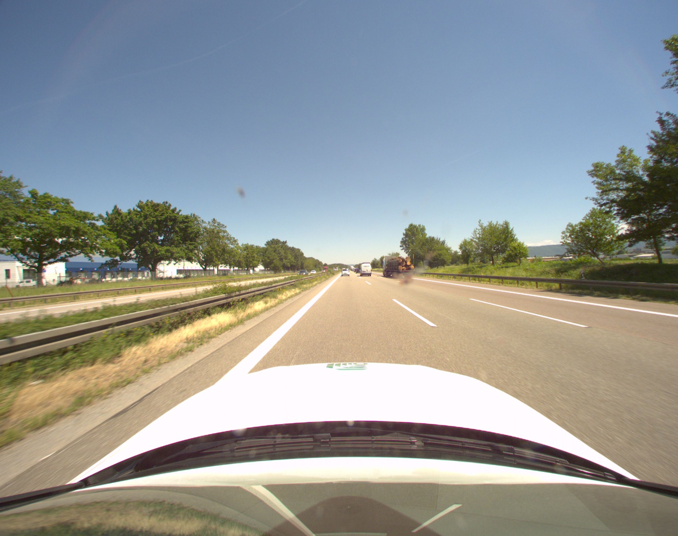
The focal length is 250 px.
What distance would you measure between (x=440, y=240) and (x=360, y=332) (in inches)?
2284

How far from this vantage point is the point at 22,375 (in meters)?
2.89

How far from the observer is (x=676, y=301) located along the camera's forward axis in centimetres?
1037

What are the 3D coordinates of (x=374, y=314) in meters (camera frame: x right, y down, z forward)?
(1.00, 1.56, 8.31)

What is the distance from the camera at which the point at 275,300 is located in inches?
494

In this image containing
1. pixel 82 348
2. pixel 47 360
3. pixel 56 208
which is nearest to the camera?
pixel 47 360

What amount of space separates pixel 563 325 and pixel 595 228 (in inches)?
849

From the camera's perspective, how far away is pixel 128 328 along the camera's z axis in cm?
473

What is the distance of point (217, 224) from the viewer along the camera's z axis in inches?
2818

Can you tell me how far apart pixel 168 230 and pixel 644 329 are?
6718cm

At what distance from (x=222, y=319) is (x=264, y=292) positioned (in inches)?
225

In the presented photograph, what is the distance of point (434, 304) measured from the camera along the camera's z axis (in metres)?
10.5

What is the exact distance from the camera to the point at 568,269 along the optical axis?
20.3 m

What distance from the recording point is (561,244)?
22.9 m

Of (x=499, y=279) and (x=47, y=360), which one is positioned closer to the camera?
(x=47, y=360)

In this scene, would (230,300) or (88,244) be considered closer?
(230,300)

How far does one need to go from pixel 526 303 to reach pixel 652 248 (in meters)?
15.6

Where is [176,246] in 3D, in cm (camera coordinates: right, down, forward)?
(-3521, -414, 5358)

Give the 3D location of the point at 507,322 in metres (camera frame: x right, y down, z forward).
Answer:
(4.46, 1.51, 6.90)

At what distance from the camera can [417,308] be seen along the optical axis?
9225mm

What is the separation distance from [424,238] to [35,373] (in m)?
66.5

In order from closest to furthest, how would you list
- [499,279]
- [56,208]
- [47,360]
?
1. [47,360]
2. [499,279]
3. [56,208]
